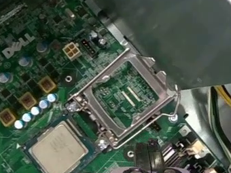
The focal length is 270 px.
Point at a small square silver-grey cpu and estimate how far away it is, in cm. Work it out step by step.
Pixel: (58, 150)
Edges: (39, 166), (78, 137)
Apparent span = √((78 - 39)² + (166 - 137)²) = 49 px
True span ≈ 3.4 cm
Depth = focal length × true span / apparent span = 270 × 3.4 / 49 = 18.7 cm
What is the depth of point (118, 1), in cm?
18.0
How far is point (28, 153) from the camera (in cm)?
19.5
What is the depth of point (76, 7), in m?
0.22
